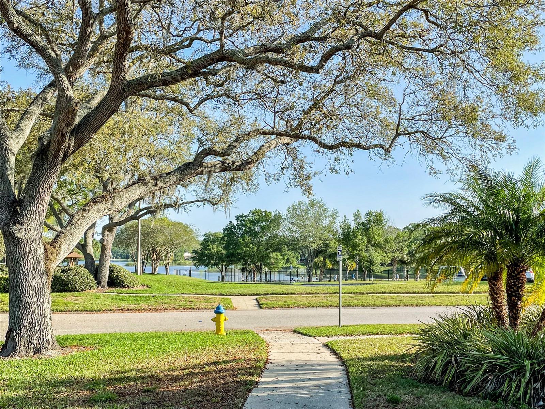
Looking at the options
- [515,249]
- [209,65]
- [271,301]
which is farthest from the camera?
[271,301]

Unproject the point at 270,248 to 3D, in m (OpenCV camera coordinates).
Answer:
(-0.25, 4.93, 45.38)

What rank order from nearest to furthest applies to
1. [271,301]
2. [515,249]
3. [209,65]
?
[515,249], [209,65], [271,301]

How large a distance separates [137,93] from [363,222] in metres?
35.6

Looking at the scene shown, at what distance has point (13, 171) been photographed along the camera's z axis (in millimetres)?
8898

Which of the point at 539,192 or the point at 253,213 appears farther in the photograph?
the point at 253,213

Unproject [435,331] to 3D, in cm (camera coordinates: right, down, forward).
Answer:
(303, 236, 749)

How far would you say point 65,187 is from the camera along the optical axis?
23.1m

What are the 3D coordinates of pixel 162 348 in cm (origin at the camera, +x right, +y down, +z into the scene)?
(-247, 323, 904)

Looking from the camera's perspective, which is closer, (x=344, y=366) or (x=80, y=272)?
(x=344, y=366)

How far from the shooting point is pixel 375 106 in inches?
457

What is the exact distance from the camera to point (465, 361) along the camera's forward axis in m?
6.41

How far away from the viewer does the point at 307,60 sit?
10.2 m

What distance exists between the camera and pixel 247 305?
17875mm

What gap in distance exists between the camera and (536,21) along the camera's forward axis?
8.64 meters

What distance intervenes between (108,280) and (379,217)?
27.5 m

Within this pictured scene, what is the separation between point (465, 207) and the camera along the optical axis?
8.58 meters

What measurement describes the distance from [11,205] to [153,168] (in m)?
10.8

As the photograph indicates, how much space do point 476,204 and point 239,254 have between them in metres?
38.9

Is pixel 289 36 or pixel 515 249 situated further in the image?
pixel 289 36

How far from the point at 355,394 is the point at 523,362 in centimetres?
252

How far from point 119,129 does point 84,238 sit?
11.2 metres

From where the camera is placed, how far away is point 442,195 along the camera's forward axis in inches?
352
